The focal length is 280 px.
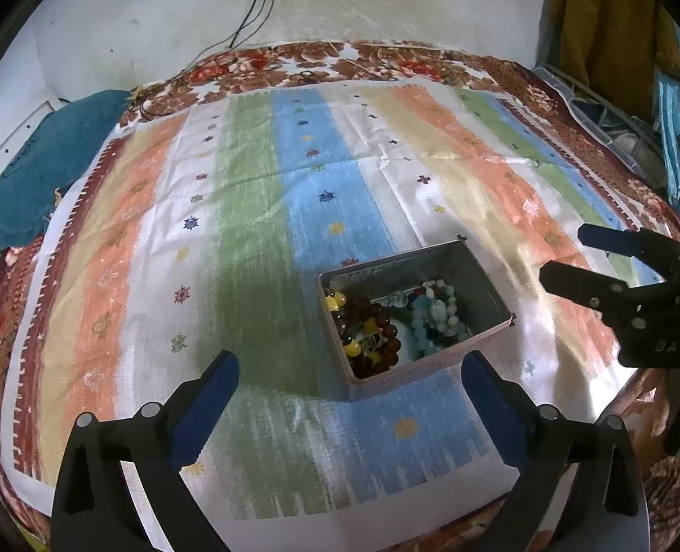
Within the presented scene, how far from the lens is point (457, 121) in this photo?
0.53m

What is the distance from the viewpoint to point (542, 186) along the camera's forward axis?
0.41 m

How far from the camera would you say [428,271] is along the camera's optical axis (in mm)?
264

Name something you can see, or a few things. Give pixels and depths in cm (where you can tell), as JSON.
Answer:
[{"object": "teal cloth", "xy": [48, 160]}, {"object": "open metal tin", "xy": [488, 291], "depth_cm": 21.4}, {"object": "striped cloth", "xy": [254, 205], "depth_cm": 35.2}, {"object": "floral bedspread", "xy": [345, 57], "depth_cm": 69.1}]

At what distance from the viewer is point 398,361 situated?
0.779ft

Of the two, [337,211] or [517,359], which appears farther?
[337,211]

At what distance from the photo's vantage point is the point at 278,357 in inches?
9.28

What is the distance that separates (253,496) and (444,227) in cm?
35.5

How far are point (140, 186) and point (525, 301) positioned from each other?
0.61 metres

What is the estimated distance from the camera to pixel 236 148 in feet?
1.42

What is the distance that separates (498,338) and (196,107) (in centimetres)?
81.8

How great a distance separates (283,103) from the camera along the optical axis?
53.4 centimetres

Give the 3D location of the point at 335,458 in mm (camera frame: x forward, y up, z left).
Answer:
(185, -145, 5)

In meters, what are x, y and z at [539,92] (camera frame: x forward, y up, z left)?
(0.714, 0.759, -0.805)

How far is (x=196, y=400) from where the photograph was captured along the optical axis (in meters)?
0.07

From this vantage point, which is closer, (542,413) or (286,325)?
(542,413)

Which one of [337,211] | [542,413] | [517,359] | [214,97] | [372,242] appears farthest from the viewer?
[214,97]

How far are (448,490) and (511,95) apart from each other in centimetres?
115.3
